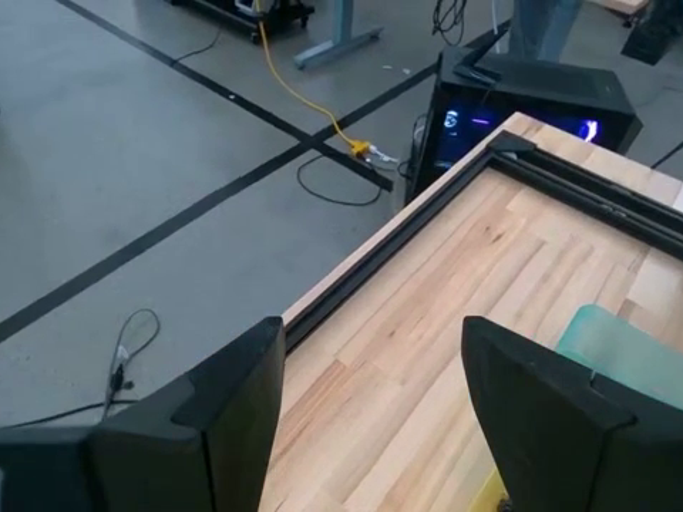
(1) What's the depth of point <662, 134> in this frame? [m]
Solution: 2.551 meters
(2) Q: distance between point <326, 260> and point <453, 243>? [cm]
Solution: 111.8 centimeters
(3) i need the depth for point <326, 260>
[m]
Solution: 1.703 meters
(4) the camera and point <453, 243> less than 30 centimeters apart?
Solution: no
